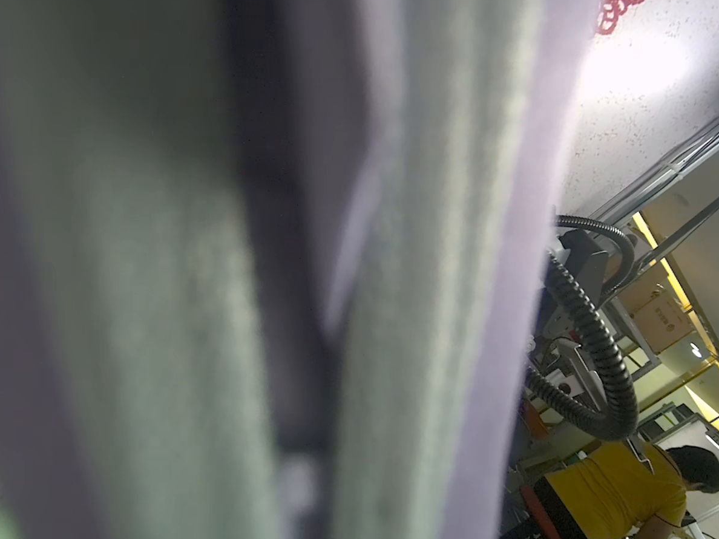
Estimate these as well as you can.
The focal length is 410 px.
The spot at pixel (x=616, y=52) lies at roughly 65 cm from the camera.
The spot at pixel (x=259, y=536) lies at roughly 5 cm from the camera.
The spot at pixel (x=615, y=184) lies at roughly 74 cm from the camera.
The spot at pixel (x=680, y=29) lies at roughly 65 cm from the camera.
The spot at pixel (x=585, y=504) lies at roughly 210 cm from the camera.
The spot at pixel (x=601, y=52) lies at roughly 65 cm from the camera.
